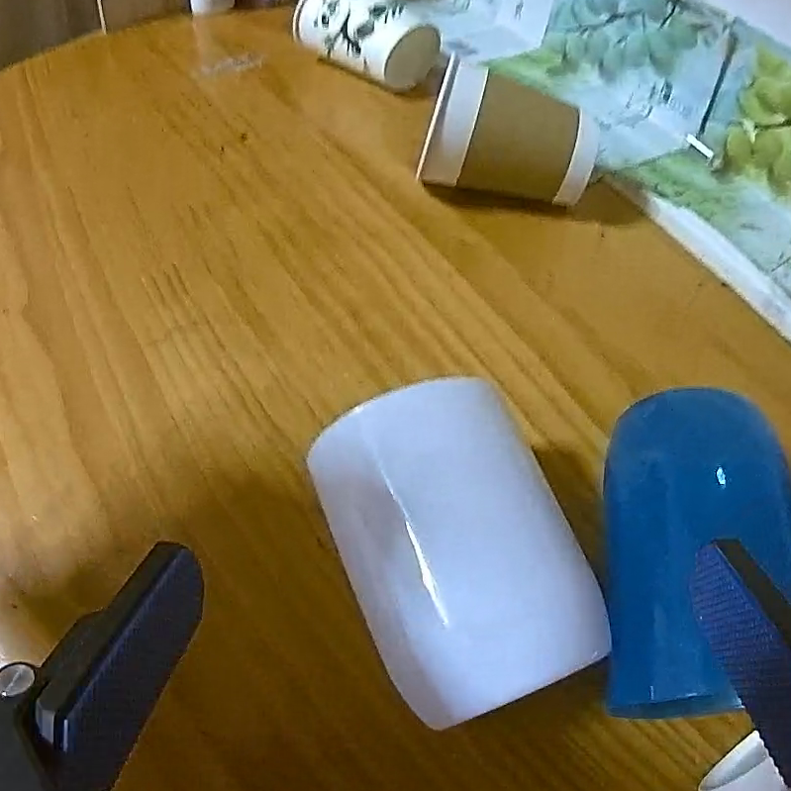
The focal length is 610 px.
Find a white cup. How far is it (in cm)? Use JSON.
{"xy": [456, 549], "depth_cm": 15.1}
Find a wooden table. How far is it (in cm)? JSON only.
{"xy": [125, 287], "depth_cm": 25.6}
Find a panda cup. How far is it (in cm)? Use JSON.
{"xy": [362, 30], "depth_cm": 34.3}
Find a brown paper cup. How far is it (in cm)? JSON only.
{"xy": [511, 139], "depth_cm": 27.4}
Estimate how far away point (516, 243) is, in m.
0.298
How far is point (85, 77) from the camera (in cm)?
38.0
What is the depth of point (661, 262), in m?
0.302
